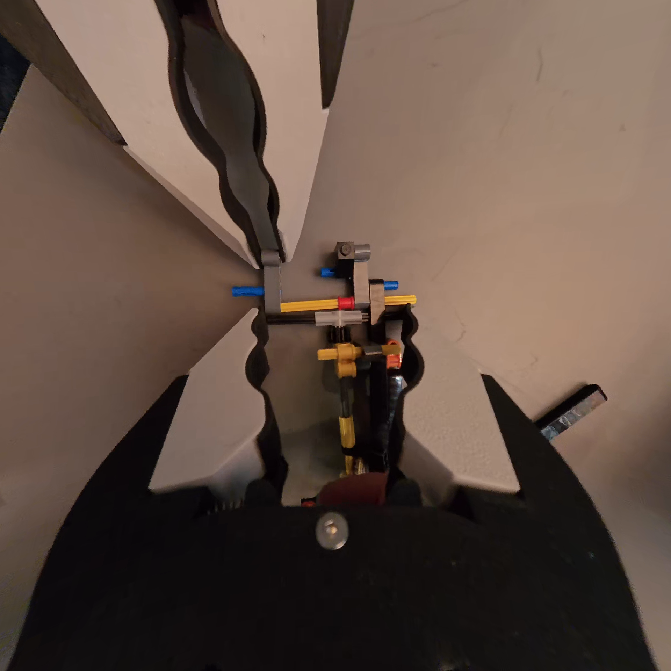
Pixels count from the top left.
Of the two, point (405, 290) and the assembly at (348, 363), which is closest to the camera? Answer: the assembly at (348, 363)
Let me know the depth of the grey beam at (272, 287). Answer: 14.1 cm
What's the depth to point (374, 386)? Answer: 14.1 cm
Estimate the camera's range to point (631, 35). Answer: 14.1 cm
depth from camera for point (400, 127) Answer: 14.7 cm
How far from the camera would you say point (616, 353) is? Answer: 15.3 cm
